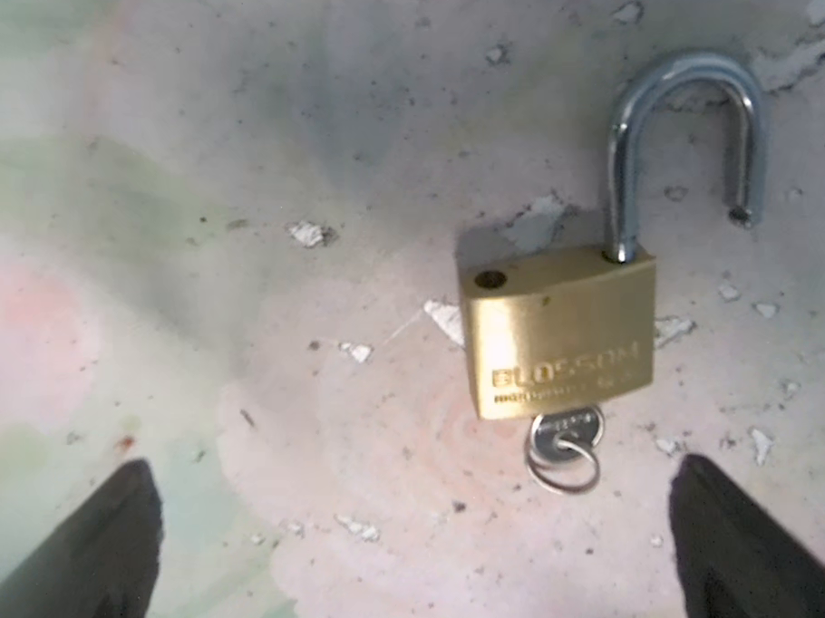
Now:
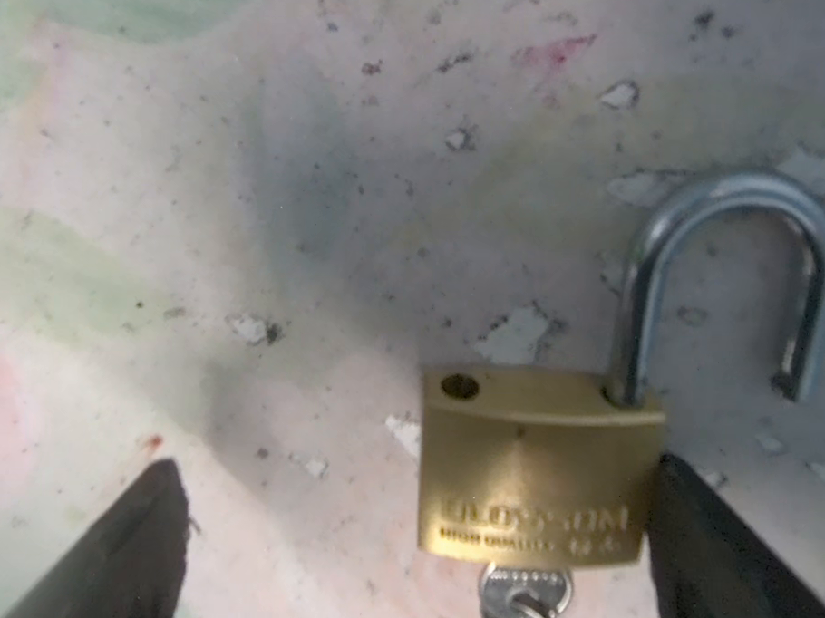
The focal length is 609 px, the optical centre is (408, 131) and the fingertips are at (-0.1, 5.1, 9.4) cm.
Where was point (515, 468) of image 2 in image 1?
[544, 330]
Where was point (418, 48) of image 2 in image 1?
out of view
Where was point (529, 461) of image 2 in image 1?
[555, 322]
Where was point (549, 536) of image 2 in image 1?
[579, 379]
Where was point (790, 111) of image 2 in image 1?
[754, 22]
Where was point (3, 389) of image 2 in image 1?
[62, 311]
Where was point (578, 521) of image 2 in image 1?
[601, 361]
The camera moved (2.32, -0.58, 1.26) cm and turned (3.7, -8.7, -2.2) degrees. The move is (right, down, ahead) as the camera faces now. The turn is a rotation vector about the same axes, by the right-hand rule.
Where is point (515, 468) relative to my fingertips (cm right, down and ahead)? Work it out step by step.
In image 1: (544, 330)
Lens distortion: small
Corrected for the turn = (544, 330) rotated by (-3.7, 8.7, 2.2) degrees = (641, 393)
Disparity in x = 641 − 515 = 126 px
Pixels from centre = 641 − 408 = 233 px
Depth = (focal length × move right − pixels from centre × move ahead) ÷ disparity = (609 × 2.32 − 233 × 1.26) ÷ 126 = (1412.88 − 293.58) ÷ 126 = 1119.3 ÷ 126 = 8.9 cm
Right of the camera ≈ 1.6 cm
Down from the camera ≈ 4.6 cm
Offset = (right, down, depth) − fingertips = (1.6, 4.6, 8.9) − (-0.1, 5.1, 9.4) = (1.7, -0.5, -0.5) cm
Between the fingers? yes
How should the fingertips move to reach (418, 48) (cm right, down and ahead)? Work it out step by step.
In image 1: out of view, so can't triangulate
Estimated depth ≈ 8.3 cm
Right of the camera = (x − centre x) × depth ÷ focal length = (418 − 408) × 8.3 ÷ 609 = 0.1 cm
Down from the camera = (y − centre y) × depth ÷ focal length = (48 − 131) × 8.3 ÷ 609 = -1.1 cm
Offset = (right, down, depth) − fingertips = (0.1, -1.1, 8.3) − (-0.1, 5.1, 9.4) = (0.2, -6.2, -1.1) cm
Between the fingers? no
